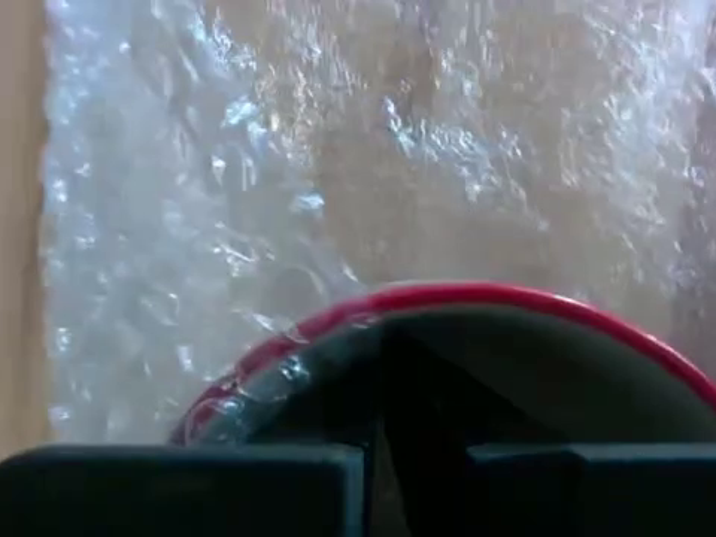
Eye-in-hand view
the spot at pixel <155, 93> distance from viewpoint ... 10.6 cm
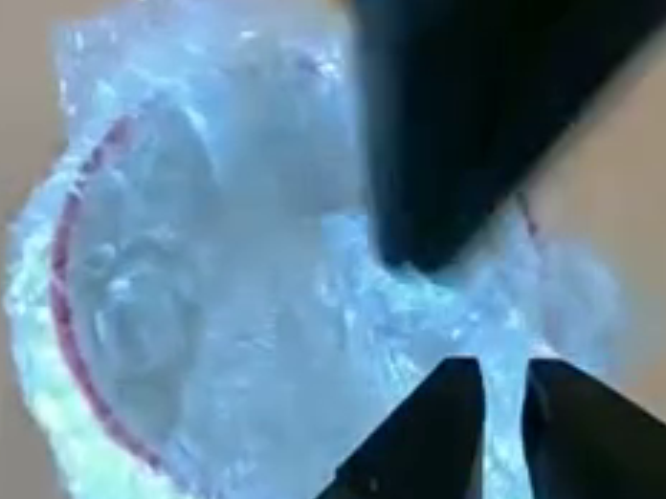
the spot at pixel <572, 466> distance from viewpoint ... 8.1 cm
